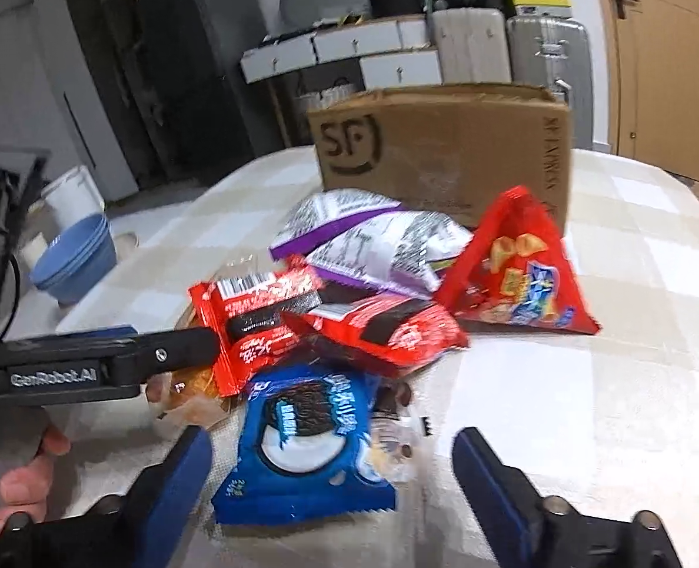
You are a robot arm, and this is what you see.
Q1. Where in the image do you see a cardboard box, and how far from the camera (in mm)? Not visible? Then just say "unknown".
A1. (444, 149), 236 millimetres

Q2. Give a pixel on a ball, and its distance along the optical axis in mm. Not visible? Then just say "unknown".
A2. unknown

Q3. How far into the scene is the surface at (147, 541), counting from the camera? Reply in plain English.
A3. About 53 millimetres from the camera.

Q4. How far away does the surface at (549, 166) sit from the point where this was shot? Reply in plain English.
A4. About 206 millimetres.

